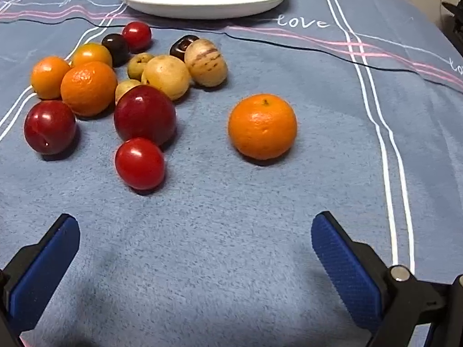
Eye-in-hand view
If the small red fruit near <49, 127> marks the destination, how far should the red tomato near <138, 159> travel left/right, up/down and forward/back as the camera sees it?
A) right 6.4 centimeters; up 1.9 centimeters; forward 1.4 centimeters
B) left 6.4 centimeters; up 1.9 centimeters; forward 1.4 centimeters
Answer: B) left 6.4 centimeters; up 1.9 centimeters; forward 1.4 centimeters
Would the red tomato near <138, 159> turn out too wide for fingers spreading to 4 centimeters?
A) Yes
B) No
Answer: B) No
